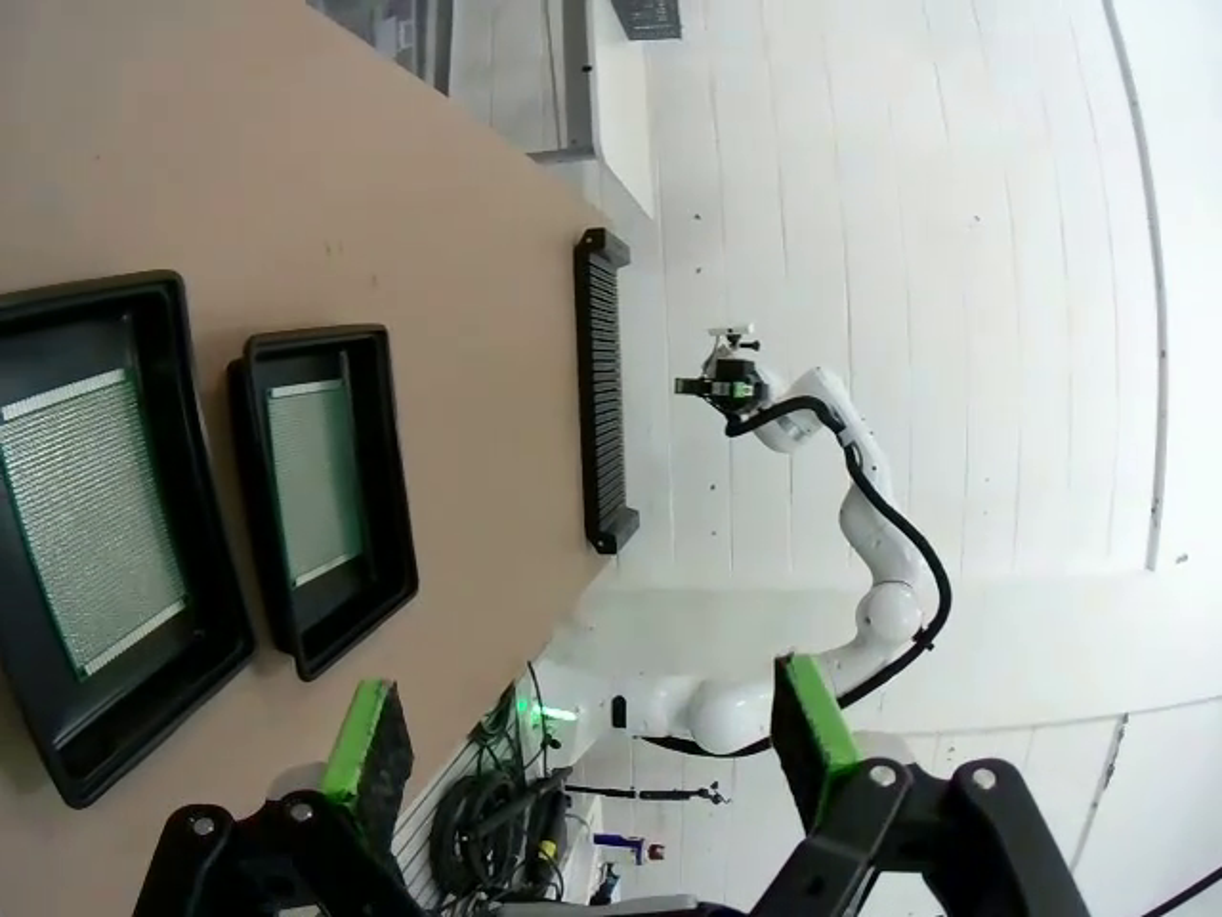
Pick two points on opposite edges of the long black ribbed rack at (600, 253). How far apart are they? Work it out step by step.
Actual span ≈ 47.4 cm
Edges: (600, 229), (612, 552)
Span in the image = √((612 − 600)² + (552 − 229)²) = 323 px
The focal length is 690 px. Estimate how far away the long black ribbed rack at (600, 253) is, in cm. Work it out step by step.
Depth = focal length × actual span / span in the image = 690 × 47.4 / 323 = 101.3 cm
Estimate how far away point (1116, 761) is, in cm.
186.9
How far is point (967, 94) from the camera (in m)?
1.825
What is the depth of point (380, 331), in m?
0.427
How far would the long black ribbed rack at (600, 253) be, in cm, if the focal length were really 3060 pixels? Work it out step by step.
Depth = focal length × actual span / span in the image = 3060 × 47.4 / 323 = 449.1 cm
